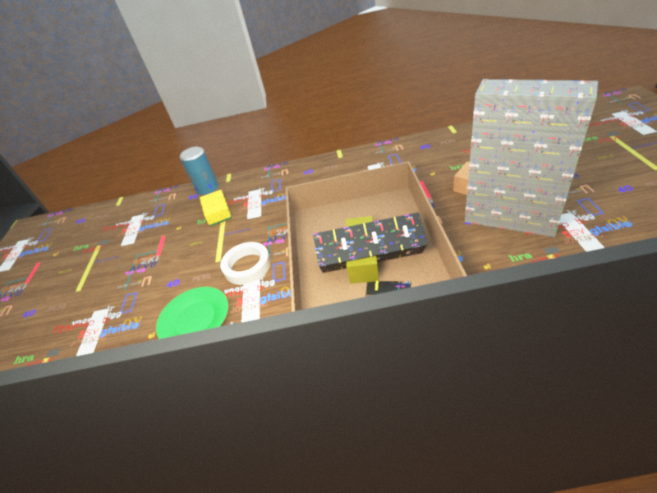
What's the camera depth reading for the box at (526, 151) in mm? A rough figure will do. The box at (526, 151) sits about 694 mm away.
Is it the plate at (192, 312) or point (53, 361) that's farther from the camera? The plate at (192, 312) is further away.
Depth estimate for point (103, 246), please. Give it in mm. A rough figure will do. 1026 mm or so.
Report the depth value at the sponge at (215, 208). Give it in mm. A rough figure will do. Somewhere near 997 mm.
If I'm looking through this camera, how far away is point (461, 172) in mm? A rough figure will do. 916 mm or so.
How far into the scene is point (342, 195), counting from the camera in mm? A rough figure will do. 975 mm from the camera.
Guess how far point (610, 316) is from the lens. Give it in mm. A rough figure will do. 492 mm or so.
